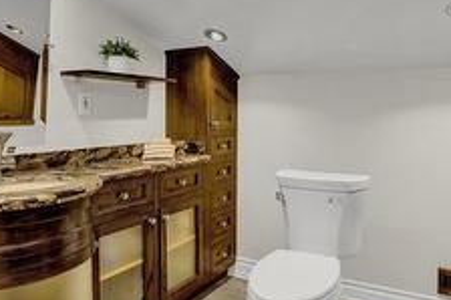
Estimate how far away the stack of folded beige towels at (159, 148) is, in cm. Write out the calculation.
Edge pixels: (142, 149), (176, 149)
Real span ≈ 21.2 cm
Apparent span = 176 - 142 = 34 px
Focal length ≈ 390 px
Depth = focal length * real span / apparent span = 390 * 21.2 / 34 = 243.2 cm
